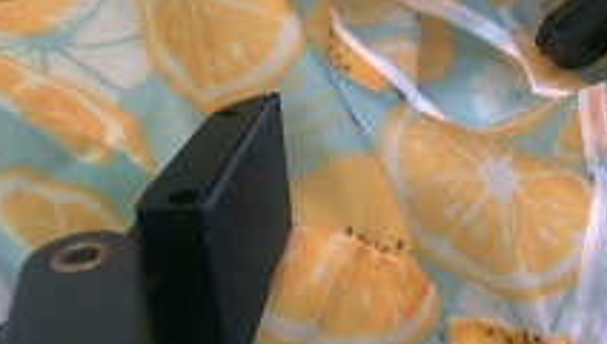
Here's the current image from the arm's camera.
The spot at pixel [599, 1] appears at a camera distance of 24.5 cm.
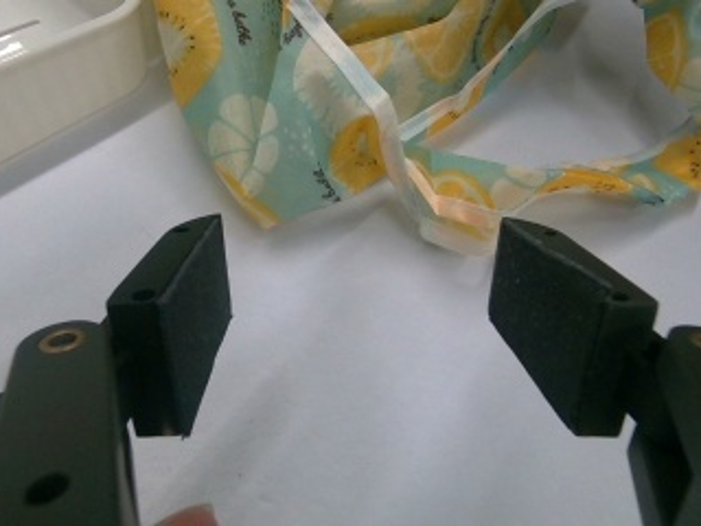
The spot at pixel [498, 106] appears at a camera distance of 24.4 cm.
